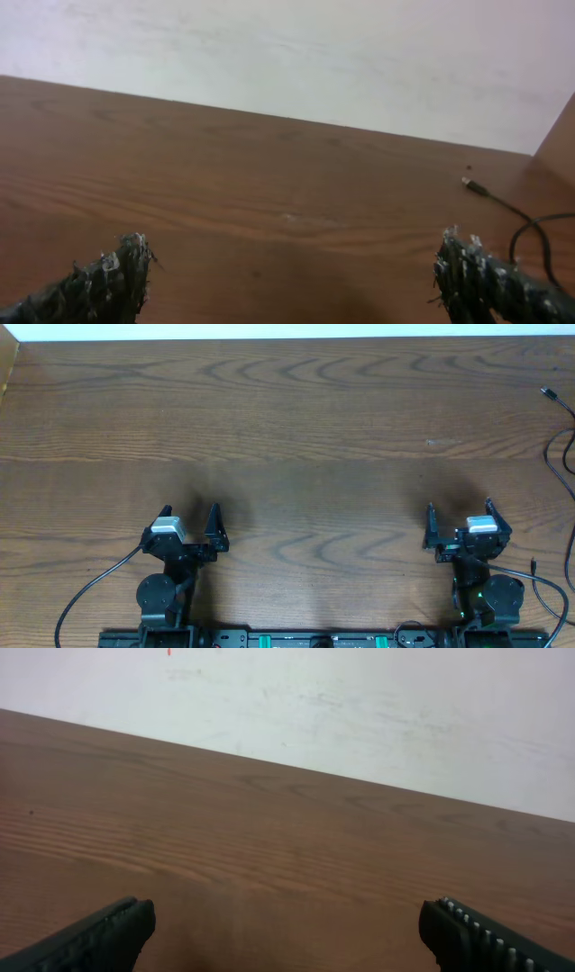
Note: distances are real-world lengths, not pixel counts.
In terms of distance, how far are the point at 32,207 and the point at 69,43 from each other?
1.312ft

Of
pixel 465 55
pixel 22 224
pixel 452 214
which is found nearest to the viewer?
pixel 22 224

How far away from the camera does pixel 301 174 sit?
1.465 feet

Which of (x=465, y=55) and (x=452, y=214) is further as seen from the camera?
(x=465, y=55)

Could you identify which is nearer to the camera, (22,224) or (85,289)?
(85,289)

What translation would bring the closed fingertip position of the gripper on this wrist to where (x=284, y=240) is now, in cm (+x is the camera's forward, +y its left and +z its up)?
(23.3, 0.0, -5.5)

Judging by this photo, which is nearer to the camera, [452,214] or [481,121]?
[452,214]

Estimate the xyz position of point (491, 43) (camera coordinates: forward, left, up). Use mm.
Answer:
(532, -382, 215)

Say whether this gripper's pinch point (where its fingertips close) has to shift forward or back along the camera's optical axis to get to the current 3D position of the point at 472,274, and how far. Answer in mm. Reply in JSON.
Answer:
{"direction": "back", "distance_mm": 20}

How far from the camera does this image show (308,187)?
1.383 ft

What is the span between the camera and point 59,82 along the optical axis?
0.60m

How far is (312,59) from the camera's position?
22.01 inches

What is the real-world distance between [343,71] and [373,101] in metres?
0.09

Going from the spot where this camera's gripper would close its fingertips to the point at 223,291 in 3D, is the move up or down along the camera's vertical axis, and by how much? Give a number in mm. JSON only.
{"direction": "down", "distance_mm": 85}

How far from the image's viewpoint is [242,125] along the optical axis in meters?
0.56

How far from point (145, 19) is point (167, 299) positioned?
19.68 inches

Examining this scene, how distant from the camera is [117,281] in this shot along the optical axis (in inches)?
3.25

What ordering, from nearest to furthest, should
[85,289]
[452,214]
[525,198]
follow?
[85,289] < [452,214] < [525,198]

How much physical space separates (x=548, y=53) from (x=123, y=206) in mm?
749

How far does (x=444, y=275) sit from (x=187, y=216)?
0.30 meters

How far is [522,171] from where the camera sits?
0.57 metres

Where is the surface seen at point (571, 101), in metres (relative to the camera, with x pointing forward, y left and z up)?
(0.575, -0.570, 0.117)

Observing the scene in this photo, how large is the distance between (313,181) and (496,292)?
0.37m

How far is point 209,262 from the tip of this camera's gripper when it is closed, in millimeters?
218

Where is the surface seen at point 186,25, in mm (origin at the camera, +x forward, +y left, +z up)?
(536, 182, 251)

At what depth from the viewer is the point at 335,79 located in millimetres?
576

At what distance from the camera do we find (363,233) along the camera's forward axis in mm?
355
